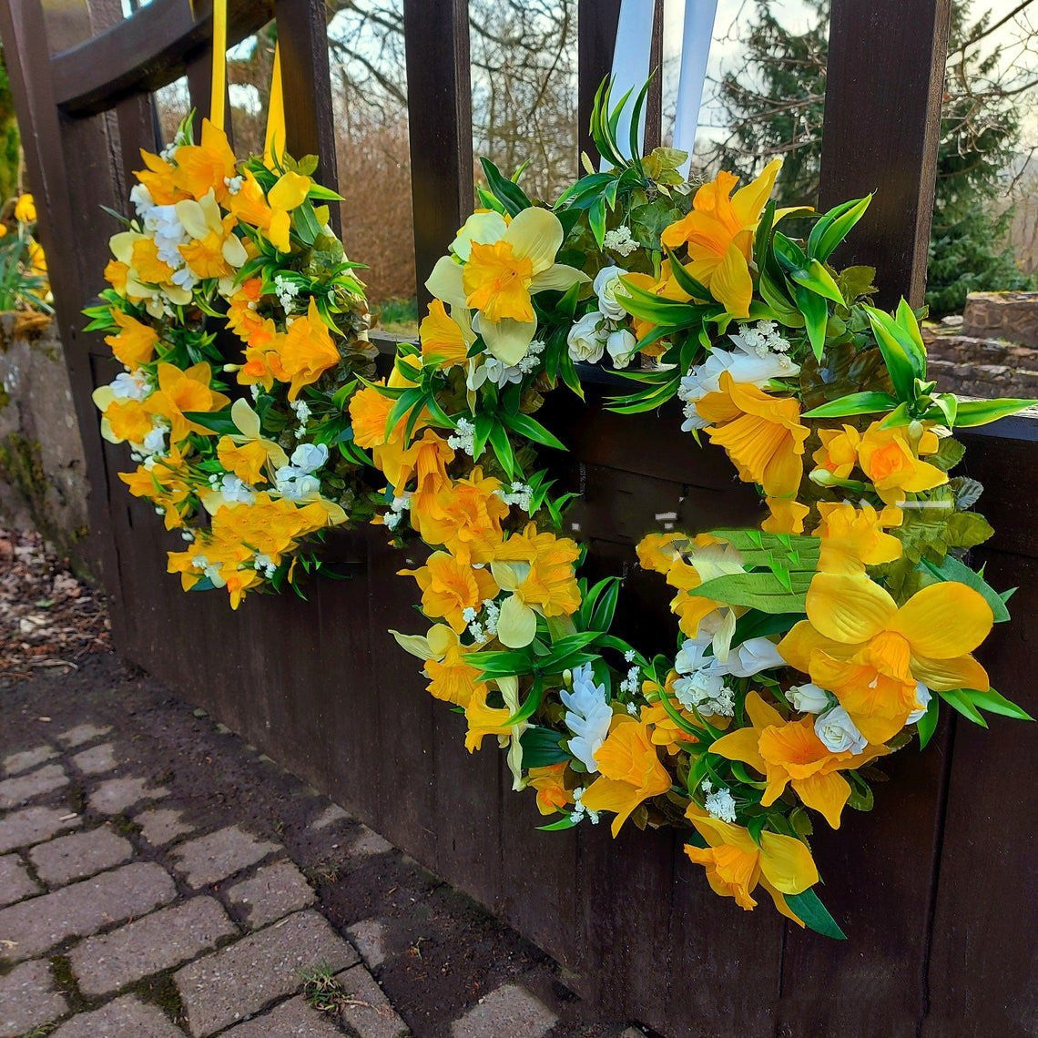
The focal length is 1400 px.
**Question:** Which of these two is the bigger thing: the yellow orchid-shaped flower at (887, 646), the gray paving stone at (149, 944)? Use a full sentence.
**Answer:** Between the yellow orchid-shaped flower at (887, 646) and the gray paving stone at (149, 944), the one that would be longer end to end is the gray paving stone.

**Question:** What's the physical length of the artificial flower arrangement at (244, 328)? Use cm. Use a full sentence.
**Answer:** The length of the artificial flower arrangement at (244, 328) is about 41.9 cm.

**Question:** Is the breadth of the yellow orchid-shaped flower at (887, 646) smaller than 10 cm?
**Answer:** Yes.

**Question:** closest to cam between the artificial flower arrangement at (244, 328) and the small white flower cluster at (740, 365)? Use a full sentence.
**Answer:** Comparing the artificial flower arrangement at (244, 328) and the small white flower cluster at (740, 365), the smaller distance from the camera belongs to the small white flower cluster.

